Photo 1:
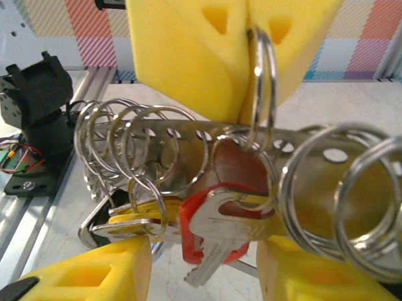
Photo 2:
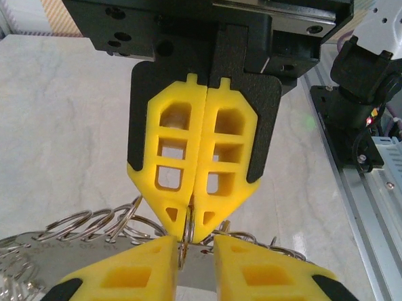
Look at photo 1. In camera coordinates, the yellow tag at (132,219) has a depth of 8.7 cm.
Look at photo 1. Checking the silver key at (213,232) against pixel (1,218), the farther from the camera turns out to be pixel (1,218).
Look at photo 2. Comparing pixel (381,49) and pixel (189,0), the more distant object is pixel (381,49).
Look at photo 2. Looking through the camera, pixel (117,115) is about 47.1 cm away.
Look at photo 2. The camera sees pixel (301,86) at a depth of 54.7 cm.
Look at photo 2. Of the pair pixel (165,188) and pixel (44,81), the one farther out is pixel (44,81).
